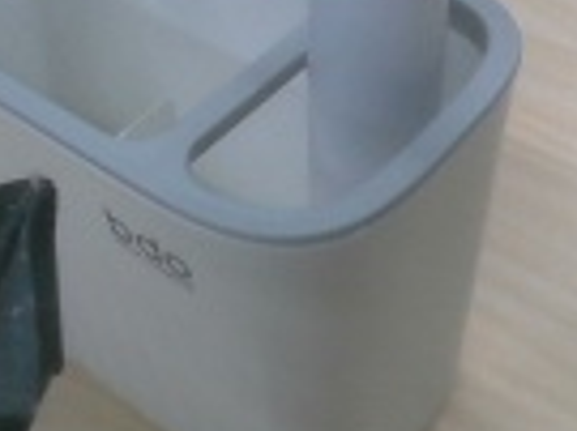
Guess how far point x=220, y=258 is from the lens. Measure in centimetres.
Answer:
The depth of point x=220, y=258 is 14.9cm.
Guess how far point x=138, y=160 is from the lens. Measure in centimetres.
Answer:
The depth of point x=138, y=160 is 15.2cm.
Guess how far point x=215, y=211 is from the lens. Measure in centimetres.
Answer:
The depth of point x=215, y=211 is 14.4cm.
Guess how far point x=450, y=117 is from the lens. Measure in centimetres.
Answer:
The depth of point x=450, y=117 is 15.6cm.
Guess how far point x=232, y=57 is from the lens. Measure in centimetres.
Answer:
The depth of point x=232, y=57 is 24.2cm.
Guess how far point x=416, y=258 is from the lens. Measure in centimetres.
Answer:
The depth of point x=416, y=258 is 16.5cm.
